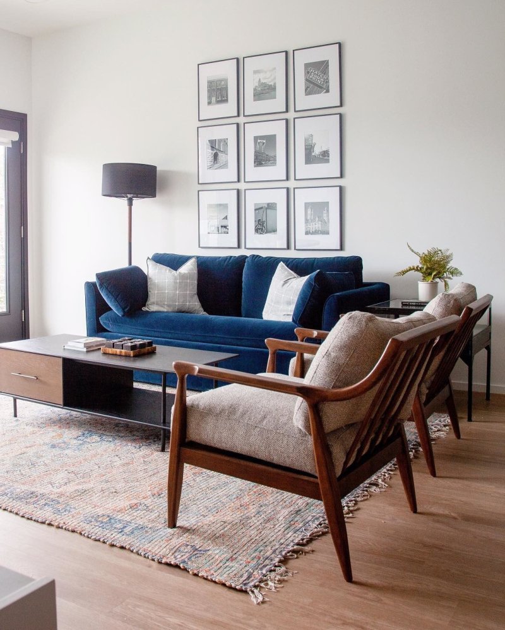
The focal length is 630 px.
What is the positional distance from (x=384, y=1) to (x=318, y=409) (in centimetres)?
364

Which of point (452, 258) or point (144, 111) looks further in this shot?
point (144, 111)

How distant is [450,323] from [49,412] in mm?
2569

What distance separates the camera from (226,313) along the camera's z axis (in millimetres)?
4887

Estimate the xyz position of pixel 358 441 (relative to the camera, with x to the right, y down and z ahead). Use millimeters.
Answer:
(332, 396, 1957)

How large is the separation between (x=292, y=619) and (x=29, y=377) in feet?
7.32

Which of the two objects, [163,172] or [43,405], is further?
[163,172]

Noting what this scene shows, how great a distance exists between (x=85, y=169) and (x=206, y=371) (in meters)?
4.47

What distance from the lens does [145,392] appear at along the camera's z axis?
12.0 ft

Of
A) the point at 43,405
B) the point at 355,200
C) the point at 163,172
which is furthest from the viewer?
the point at 163,172

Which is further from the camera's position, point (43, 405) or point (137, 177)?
point (137, 177)

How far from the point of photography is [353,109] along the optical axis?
4621mm

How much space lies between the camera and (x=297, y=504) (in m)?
2.45

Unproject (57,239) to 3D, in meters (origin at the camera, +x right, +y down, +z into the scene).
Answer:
(-1.96, -0.75, 6.27)

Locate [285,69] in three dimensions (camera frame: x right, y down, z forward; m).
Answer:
(0.26, -1.90, 4.85)

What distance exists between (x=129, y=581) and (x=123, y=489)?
2.32 feet

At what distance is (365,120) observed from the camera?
4586 mm

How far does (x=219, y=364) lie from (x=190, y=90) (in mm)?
2575

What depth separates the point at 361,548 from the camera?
2.13 metres

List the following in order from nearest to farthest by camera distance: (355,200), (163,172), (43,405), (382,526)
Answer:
(382,526) → (43,405) → (355,200) → (163,172)

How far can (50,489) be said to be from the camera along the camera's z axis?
2.59m

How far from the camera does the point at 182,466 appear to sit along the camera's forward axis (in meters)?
2.25

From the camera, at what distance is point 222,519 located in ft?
7.56
